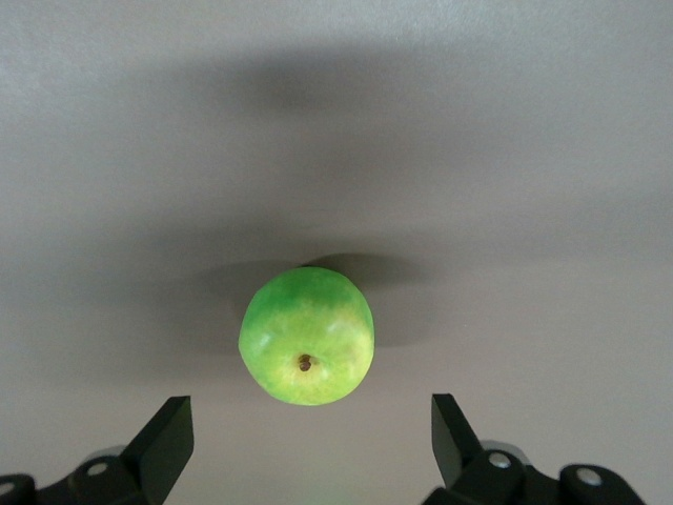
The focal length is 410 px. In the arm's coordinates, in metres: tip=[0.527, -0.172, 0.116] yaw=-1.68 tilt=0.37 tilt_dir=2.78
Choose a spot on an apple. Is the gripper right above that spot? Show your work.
Apple: at (306, 336)
Going straight down, the gripper lands at: (330, 298)
Offset right in the image: about -0.012 m
Offset up in the image: about -0.014 m
Image right, in the arm's axes = (cos(yaw), sin(yaw)) = (cos(-1.68), sin(-1.68)) = (-0.109, -0.994)
Image up, in the arm's axes = (-sin(yaw), cos(yaw)) = (0.994, -0.109)
Move = offset right * image right + offset up * image up = -0.012 * (-0.109, -0.994) + (-0.014) * (0.994, -0.109) = (-0.013, 0.013) m
New position = tip + move = (0.527, -0.172) + (-0.013, 0.013) = (0.514, -0.159) m
Length of the move = sqrt((-0.013)^2 + 0.013^2) = 0.018 m
Lined up (within 0.02 m)? 0.018 < 0.02, so yes
